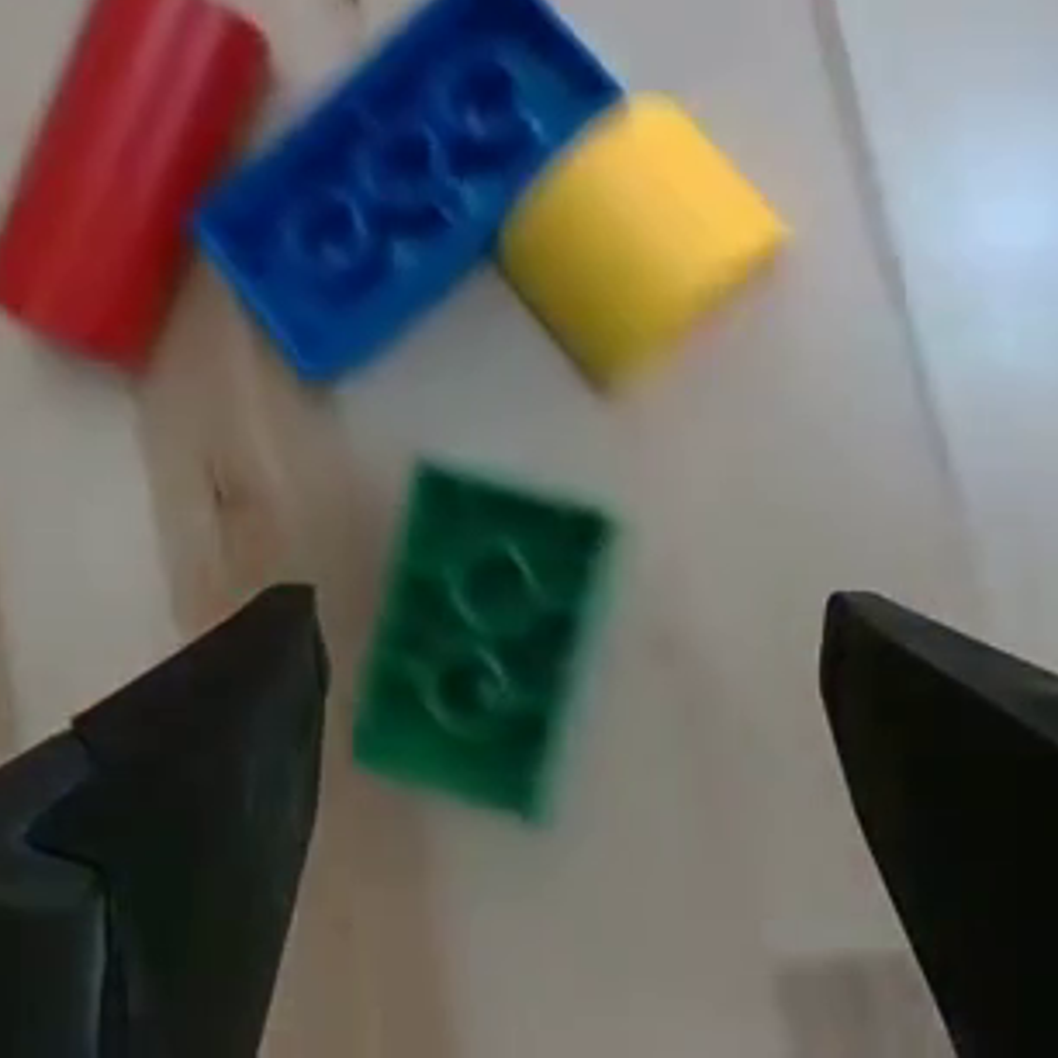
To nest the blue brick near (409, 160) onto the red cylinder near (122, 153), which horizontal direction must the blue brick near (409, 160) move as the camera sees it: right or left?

left

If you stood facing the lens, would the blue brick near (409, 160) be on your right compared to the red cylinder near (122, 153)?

no

